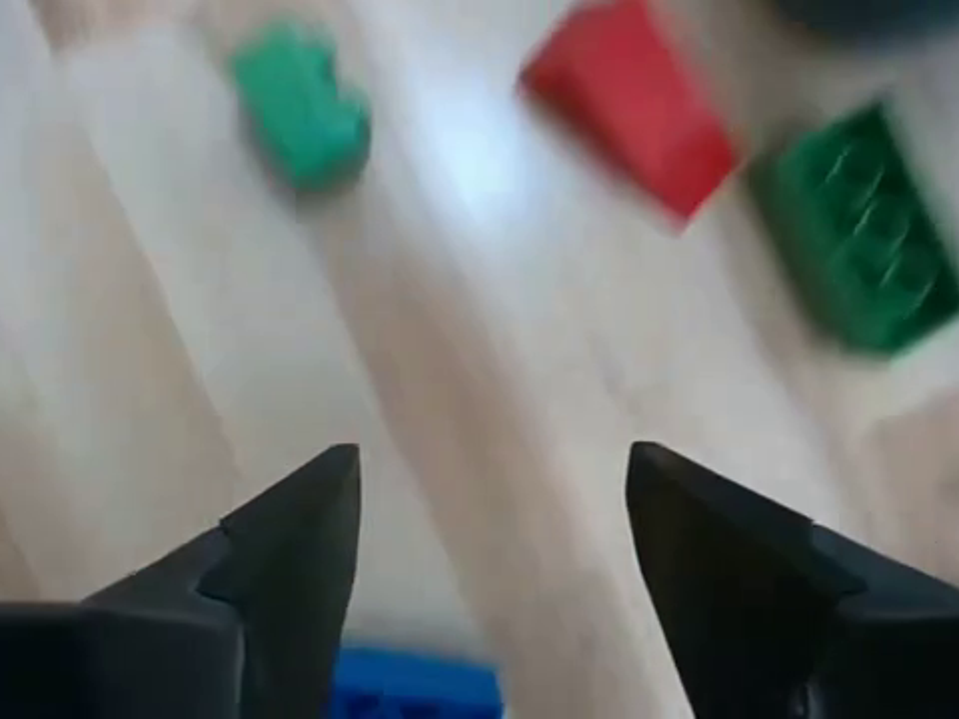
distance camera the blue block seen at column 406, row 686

~16.4 cm

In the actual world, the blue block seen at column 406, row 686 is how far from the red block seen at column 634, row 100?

~16.1 cm

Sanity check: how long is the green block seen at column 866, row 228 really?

~6.5 cm

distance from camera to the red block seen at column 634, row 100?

~16.5 cm

